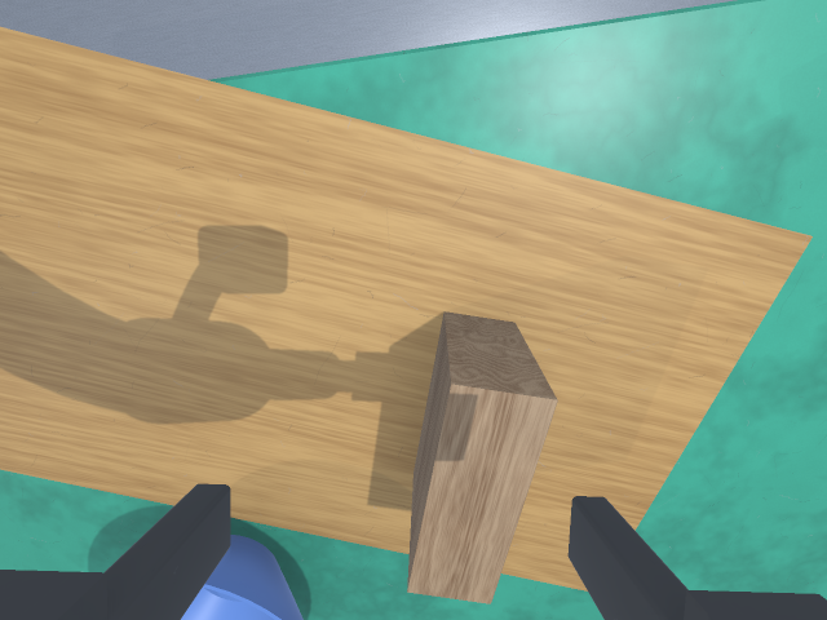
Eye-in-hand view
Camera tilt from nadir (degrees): 20 degrees
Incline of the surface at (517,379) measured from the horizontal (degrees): 90 degrees
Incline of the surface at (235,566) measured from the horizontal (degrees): 52 degrees
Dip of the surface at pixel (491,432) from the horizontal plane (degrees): 0 degrees
